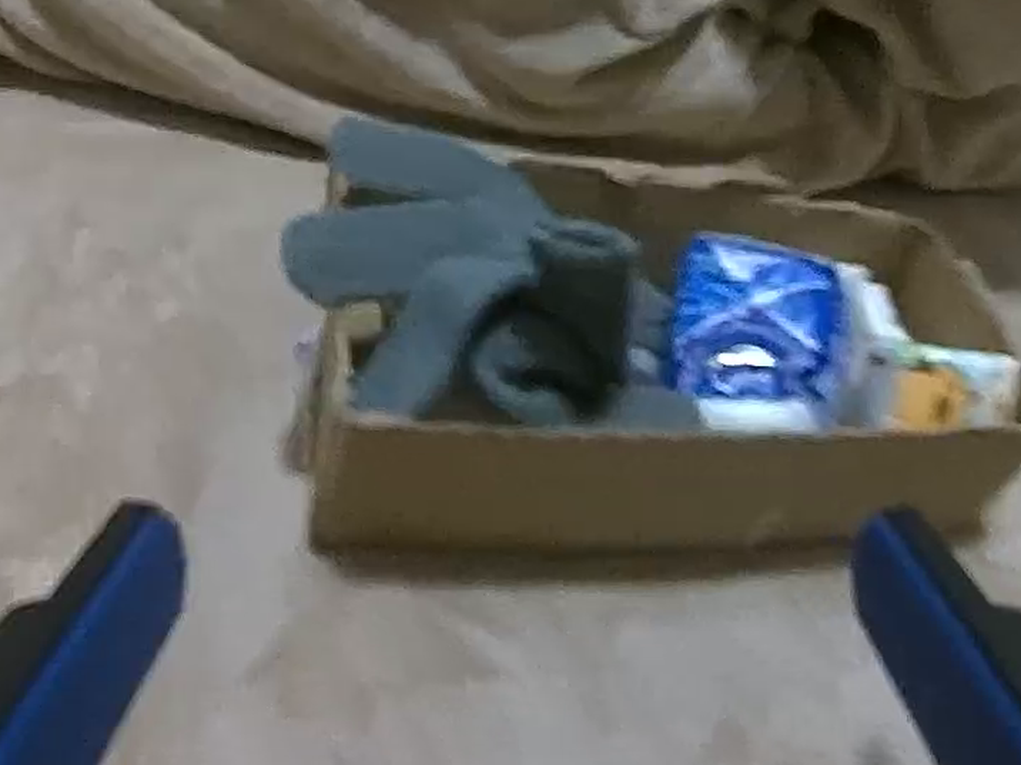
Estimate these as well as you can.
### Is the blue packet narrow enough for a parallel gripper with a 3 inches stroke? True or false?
true

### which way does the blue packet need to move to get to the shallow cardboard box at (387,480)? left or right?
left

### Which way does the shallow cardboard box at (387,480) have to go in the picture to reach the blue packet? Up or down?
up

